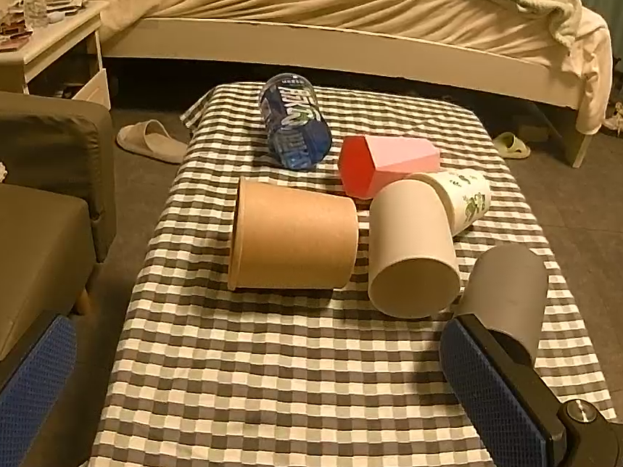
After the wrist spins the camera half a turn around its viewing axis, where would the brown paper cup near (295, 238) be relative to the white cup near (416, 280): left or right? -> Right.
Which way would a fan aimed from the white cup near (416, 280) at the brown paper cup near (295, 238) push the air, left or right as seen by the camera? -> Left.
